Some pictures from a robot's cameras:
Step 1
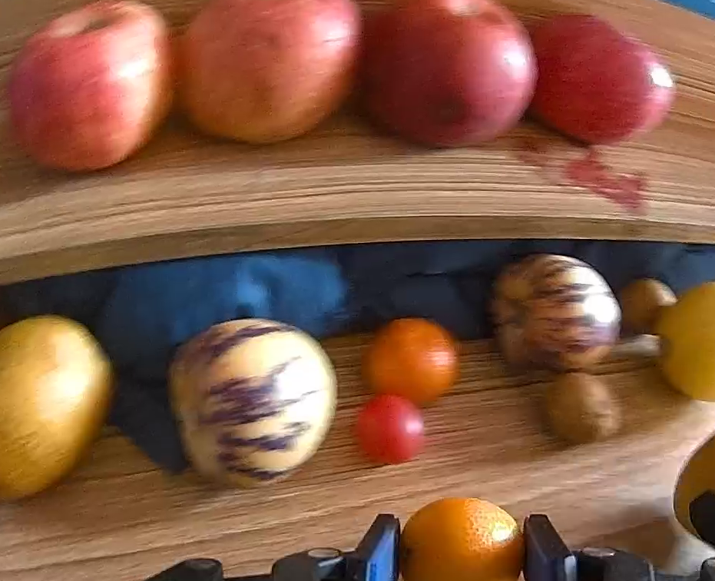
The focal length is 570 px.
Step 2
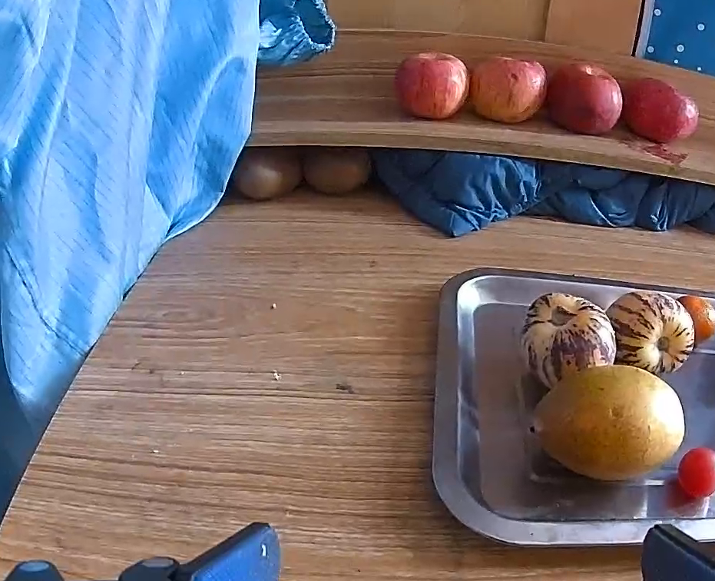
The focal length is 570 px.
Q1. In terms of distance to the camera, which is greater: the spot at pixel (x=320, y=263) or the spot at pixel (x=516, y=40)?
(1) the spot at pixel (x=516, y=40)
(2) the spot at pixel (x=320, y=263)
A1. 1

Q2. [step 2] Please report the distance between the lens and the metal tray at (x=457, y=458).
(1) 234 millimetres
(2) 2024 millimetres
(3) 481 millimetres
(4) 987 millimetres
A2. 1

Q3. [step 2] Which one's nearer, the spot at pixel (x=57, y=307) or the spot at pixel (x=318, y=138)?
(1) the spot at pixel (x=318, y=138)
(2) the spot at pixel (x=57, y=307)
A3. 2

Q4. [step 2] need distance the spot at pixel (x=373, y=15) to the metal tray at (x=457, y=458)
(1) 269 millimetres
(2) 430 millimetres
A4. 2

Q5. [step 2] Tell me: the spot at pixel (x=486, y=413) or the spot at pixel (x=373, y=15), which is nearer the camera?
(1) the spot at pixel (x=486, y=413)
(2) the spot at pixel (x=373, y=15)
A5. 1

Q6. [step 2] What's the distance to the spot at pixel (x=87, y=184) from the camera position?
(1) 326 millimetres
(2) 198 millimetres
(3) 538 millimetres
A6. 1

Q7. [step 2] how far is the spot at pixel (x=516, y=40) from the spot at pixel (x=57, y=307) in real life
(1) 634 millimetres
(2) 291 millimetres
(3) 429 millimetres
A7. 3

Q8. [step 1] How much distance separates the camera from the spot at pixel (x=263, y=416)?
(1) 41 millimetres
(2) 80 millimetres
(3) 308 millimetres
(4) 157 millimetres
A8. 4

